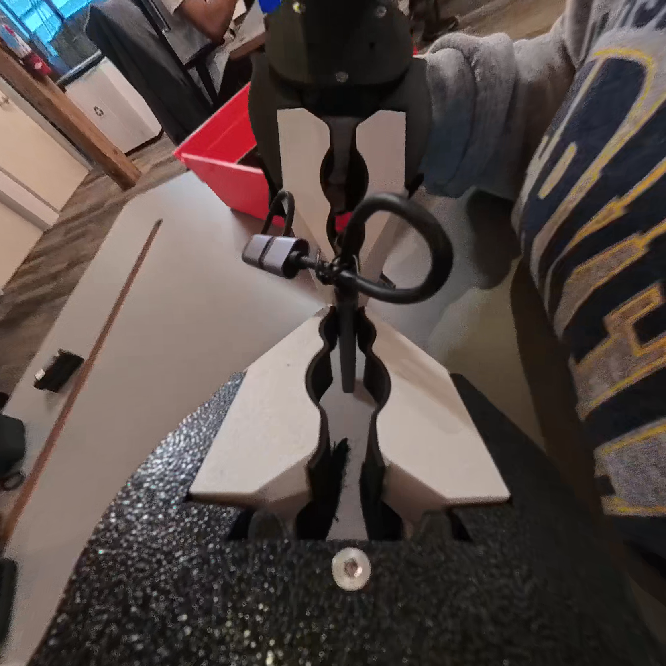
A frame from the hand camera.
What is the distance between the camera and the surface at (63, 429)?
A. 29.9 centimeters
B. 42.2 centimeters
B.
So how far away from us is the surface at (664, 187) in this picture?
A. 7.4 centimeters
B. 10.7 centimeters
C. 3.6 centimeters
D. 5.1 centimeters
B.
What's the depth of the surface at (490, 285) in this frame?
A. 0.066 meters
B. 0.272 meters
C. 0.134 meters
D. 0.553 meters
B.
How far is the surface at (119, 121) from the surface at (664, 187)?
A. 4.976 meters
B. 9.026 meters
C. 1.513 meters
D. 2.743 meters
A.
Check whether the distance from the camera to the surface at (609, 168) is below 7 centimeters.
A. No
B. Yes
A.
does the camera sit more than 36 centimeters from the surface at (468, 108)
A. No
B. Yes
A.
